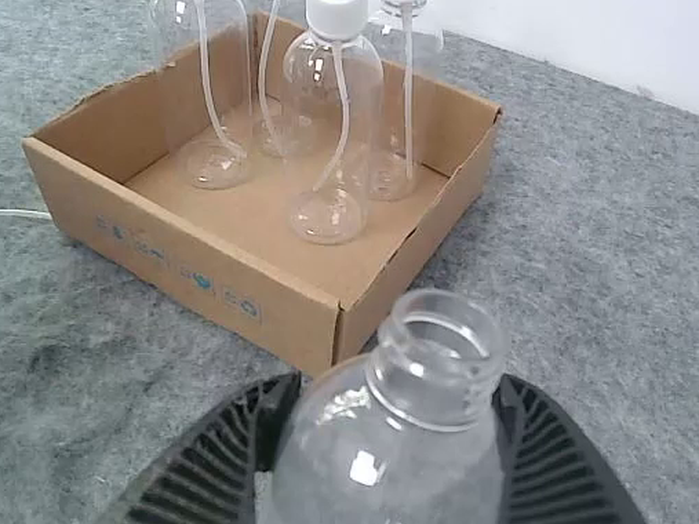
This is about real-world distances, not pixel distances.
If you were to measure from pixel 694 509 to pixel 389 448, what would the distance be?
18.1 centimetres

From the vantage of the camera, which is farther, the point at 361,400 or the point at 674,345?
the point at 674,345

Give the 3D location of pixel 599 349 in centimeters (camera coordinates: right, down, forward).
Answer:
(11.4, 4.0, 27.7)

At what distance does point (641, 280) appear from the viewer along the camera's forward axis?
307 millimetres

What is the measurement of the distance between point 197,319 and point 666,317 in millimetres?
219

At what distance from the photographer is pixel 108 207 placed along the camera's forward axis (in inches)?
10.07

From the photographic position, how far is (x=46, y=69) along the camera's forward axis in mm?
392

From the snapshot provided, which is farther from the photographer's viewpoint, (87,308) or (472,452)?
(87,308)

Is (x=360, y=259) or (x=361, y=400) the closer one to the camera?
(x=361, y=400)

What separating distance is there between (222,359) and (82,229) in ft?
0.290

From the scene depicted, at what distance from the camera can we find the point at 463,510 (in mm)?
111

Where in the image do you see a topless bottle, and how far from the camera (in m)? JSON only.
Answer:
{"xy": [400, 480], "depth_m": 0.109}

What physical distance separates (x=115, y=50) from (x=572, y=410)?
351 millimetres

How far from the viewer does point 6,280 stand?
0.282 meters

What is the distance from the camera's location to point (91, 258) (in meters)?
0.293

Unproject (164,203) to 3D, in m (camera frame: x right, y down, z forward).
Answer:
(-0.092, -0.029, 0.317)

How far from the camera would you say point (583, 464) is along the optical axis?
0.309 ft

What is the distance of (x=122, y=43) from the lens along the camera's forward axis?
41.8 cm
